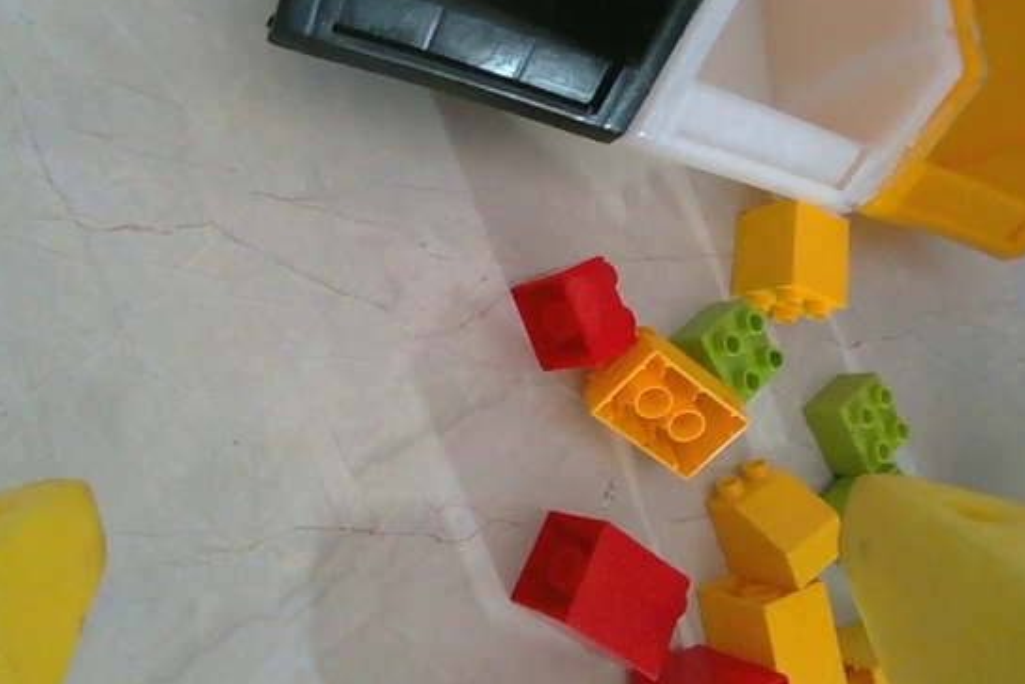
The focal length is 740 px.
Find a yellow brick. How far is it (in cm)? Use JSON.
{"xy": [779, 528], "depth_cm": 26.2}
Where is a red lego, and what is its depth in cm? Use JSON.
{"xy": [590, 579], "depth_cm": 21.6}
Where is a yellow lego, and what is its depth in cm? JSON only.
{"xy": [656, 396], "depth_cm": 25.3}
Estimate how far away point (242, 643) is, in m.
0.198
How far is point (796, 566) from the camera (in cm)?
25.4
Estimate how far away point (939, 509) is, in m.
0.077
